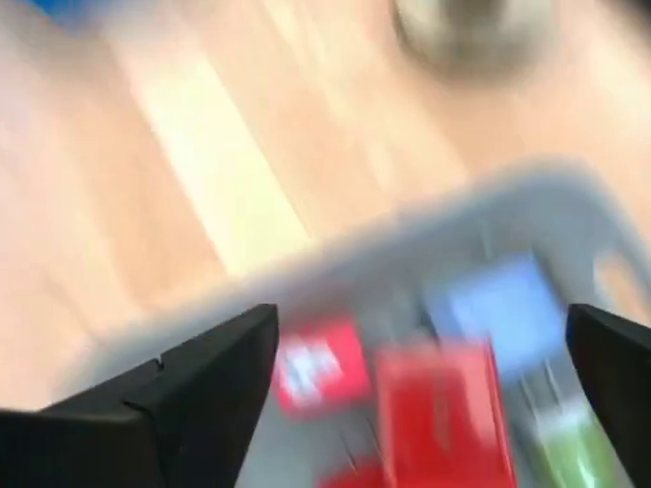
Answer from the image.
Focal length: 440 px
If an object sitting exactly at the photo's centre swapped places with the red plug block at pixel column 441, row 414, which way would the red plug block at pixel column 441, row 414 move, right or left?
left

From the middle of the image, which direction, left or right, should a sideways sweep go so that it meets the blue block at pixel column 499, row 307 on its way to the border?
right

